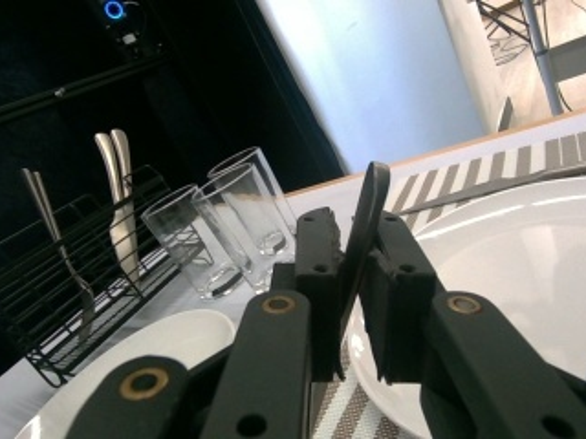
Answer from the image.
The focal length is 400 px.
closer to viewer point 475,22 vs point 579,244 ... point 579,244
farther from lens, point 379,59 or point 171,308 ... point 379,59
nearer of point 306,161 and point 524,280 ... point 524,280
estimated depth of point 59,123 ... 127 centimeters
